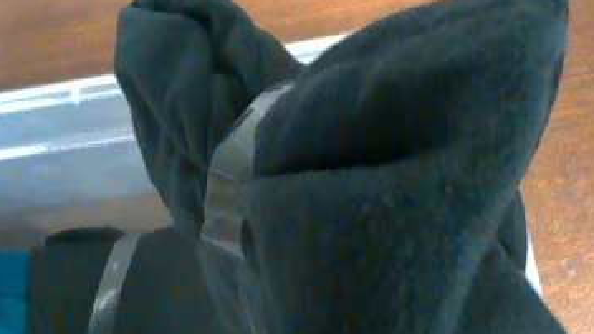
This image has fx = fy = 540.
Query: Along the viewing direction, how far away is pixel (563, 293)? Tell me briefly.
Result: Estimated at 29.6cm.
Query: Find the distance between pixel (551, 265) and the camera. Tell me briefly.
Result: About 30.0cm from the camera.
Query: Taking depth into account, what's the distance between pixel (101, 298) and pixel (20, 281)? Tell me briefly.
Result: Around 4.6cm, point to point.
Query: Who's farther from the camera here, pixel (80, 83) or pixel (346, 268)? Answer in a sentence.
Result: Pixel (80, 83) sits farther back.
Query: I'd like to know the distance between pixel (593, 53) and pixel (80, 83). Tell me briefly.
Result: Close to 29.4cm.
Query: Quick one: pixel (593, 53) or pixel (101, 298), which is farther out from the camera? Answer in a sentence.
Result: Pixel (593, 53) is further away.
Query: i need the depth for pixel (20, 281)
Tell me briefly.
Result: Maybe 28.4cm.
